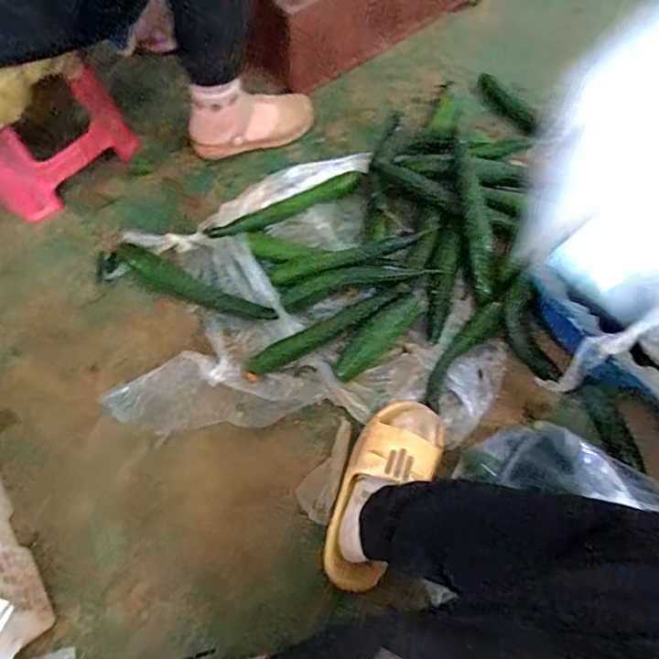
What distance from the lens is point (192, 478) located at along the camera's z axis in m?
0.722

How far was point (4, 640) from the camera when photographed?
0.502 meters

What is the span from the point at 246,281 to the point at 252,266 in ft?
0.084

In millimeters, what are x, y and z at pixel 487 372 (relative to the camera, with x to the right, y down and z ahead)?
(228, 63, 753)

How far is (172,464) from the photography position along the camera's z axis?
0.728 m

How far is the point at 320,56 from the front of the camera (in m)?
0.989

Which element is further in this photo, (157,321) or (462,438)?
(157,321)

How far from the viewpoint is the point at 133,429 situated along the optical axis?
742 millimetres

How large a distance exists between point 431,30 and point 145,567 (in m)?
1.086

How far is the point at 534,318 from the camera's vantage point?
0.767 meters

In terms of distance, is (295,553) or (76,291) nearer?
(295,553)

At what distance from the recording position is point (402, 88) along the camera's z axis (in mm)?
1026

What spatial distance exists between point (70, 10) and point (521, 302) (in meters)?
0.764

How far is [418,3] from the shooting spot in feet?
3.368

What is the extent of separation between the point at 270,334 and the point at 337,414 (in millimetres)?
164

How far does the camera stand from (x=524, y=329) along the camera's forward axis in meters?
0.769

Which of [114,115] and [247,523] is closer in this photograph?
[247,523]

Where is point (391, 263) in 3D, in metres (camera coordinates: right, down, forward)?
(0.097, -0.104, 0.816)

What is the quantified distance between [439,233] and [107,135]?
0.585 m

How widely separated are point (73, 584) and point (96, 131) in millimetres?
698

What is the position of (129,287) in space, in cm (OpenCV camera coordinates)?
(-32.2, -6.7, 83.9)
